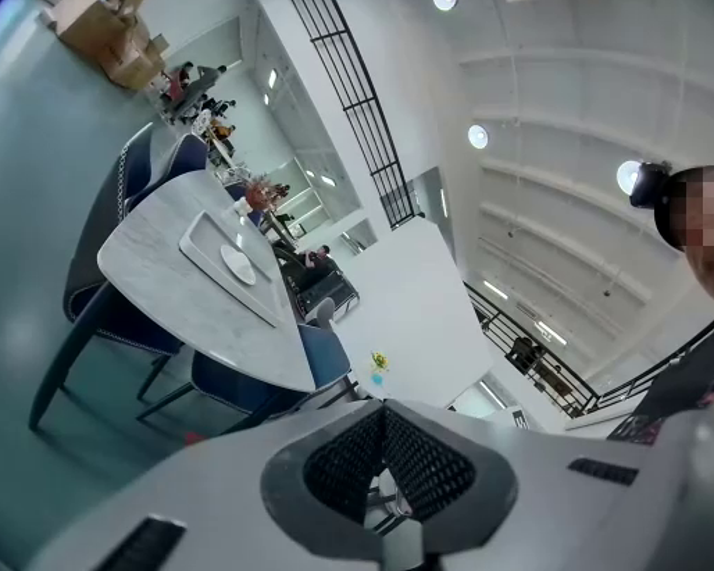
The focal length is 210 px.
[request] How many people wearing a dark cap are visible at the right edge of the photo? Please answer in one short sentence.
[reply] There is one such person.
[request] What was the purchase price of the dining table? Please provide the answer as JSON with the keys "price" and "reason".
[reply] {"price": null, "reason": "The price of the table cannot be determined from the photo."}
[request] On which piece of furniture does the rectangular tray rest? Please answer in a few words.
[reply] On the marble-patterned table.
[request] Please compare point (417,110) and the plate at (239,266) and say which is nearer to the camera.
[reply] I'd say the plate at (239,266).
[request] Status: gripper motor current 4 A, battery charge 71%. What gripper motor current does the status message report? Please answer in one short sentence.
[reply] The reported gripper motor current is 4 A.
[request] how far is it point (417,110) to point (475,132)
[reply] 1.35m or so.
